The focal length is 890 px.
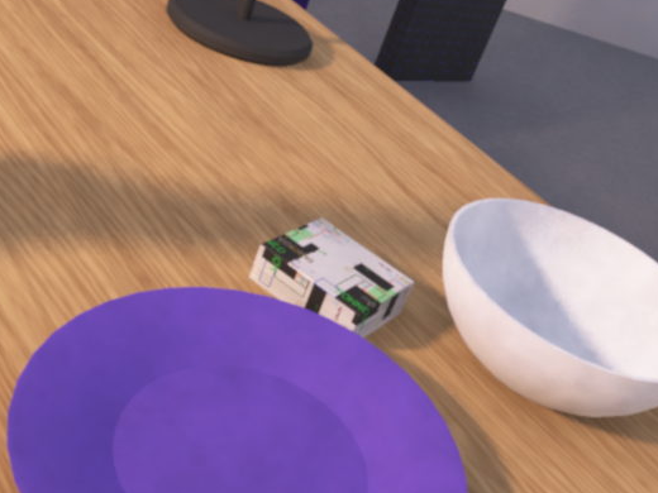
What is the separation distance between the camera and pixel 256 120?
79.0 centimetres

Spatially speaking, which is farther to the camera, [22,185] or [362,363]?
[22,185]

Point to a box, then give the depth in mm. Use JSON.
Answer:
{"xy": [332, 277], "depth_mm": 571}

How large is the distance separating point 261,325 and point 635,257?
295 mm

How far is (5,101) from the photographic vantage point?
67.8 centimetres

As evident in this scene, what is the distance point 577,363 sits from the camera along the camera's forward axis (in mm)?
500

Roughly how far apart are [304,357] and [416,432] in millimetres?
80

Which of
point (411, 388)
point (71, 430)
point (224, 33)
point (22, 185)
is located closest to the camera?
point (71, 430)

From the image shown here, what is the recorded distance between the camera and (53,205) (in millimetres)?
590

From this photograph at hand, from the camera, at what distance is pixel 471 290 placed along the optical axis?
1.749 ft

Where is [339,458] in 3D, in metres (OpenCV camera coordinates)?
(0.006, 0.113, 0.478)

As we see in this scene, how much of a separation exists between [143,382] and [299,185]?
27.9cm

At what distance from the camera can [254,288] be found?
0.58 metres

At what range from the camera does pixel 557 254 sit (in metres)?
0.67

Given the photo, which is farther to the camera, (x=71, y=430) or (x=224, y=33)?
(x=224, y=33)

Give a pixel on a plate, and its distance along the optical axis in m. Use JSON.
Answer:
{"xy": [227, 426], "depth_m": 0.472}

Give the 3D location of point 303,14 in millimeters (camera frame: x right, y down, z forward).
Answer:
(-31, -280, 1071)

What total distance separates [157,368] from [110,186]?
0.19m

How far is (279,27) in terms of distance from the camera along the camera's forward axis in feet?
3.12

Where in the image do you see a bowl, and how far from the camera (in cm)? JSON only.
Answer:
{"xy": [571, 310], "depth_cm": 66.2}
